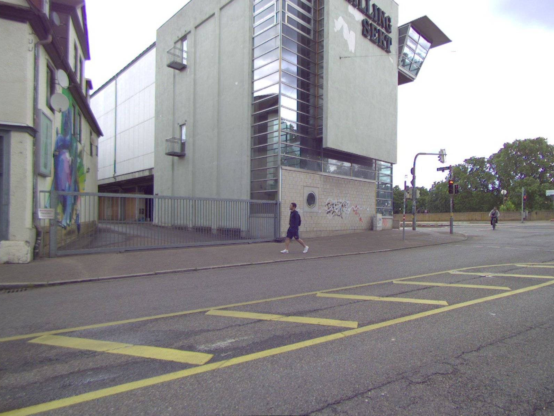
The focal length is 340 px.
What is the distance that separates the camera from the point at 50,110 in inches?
486

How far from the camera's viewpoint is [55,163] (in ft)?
42.7

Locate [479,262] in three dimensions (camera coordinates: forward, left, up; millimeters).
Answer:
(9207, -5519, -1419)

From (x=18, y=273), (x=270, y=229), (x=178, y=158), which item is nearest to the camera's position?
(x=18, y=273)

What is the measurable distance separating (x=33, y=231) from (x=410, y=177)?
2395 centimetres

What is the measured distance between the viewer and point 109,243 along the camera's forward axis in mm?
13793

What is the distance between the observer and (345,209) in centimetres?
2179

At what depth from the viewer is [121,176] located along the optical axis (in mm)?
37071

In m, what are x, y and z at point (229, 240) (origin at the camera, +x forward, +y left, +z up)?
(15.23, 2.14, -1.38)

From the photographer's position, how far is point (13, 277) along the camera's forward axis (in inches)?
298

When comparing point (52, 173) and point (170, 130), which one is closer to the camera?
point (52, 173)

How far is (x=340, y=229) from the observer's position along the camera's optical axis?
2138cm

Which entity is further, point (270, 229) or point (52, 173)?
point (270, 229)

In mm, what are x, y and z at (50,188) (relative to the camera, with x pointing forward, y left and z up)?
(10507, 6938, 560)

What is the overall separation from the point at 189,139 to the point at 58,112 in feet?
34.3

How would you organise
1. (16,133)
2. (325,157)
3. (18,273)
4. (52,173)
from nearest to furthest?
1. (18,273)
2. (16,133)
3. (52,173)
4. (325,157)

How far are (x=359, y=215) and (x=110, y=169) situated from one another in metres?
30.1

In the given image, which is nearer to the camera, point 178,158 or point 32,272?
point 32,272

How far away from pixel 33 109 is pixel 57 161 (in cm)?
367

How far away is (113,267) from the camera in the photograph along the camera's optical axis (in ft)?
29.3

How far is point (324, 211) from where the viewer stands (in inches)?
798

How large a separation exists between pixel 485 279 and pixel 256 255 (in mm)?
6661

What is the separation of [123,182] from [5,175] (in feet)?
116
